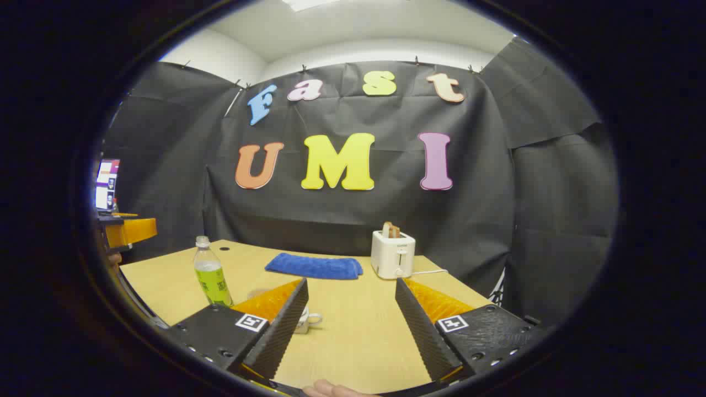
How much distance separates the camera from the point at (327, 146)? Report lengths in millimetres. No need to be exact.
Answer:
853 mm
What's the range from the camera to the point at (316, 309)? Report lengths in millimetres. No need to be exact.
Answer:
355 mm
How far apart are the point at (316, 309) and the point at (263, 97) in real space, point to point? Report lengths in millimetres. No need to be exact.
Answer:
1471 mm
